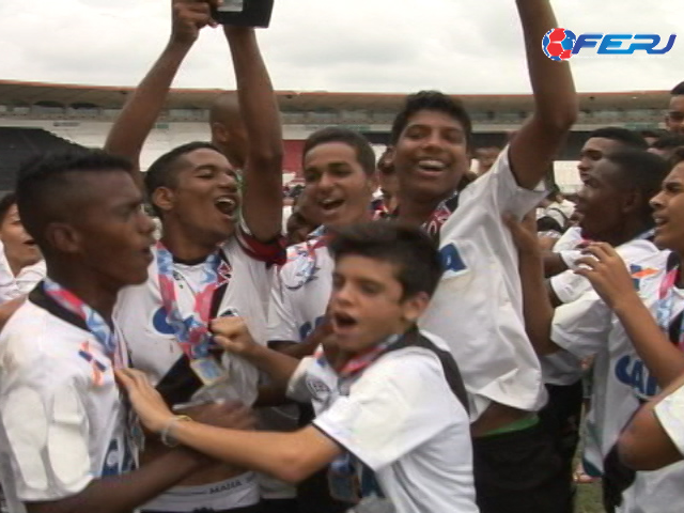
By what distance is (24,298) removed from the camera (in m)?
2.47

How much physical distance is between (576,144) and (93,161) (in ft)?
126

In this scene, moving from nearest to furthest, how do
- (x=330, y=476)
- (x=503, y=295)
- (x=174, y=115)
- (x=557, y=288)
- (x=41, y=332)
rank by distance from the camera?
1. (x=41, y=332)
2. (x=330, y=476)
3. (x=503, y=295)
4. (x=557, y=288)
5. (x=174, y=115)

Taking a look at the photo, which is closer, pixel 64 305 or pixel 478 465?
pixel 64 305

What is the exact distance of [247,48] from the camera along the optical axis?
2548 millimetres

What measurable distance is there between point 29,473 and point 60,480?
7cm

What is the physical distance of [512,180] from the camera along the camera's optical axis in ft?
8.00

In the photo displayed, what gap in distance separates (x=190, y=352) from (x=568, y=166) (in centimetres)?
1815

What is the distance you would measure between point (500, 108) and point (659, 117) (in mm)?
8065

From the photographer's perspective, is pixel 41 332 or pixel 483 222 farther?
pixel 483 222

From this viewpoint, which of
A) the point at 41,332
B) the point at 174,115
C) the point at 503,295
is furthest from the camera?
the point at 174,115

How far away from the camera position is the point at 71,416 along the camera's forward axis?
5.53 ft

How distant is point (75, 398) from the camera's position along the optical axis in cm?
171

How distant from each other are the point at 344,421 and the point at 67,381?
24.2 inches

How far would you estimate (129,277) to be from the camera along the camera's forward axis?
1997 mm

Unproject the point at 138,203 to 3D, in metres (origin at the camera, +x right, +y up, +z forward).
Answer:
(-0.52, 0.13, 2.01)

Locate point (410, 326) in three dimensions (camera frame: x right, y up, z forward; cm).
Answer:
(18, -18, 203)

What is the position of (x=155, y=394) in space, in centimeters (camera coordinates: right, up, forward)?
(-45, -33, 191)

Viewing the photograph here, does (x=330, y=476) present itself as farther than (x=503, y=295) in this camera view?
No

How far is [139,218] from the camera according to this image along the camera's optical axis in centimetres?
200

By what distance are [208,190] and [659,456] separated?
154 centimetres

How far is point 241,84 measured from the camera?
2.56m

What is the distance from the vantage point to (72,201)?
6.42 feet
